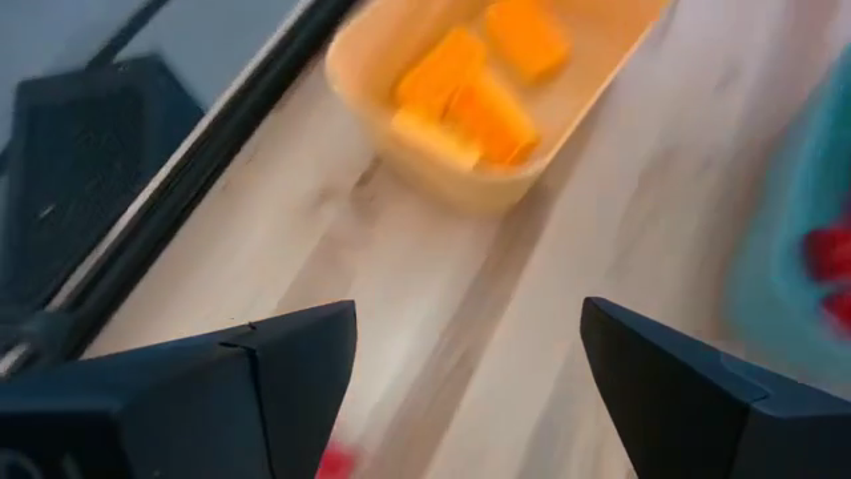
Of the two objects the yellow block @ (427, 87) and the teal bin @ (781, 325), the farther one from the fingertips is the yellow block.
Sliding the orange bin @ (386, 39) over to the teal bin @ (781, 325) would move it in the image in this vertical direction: down.
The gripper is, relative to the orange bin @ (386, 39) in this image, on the right.
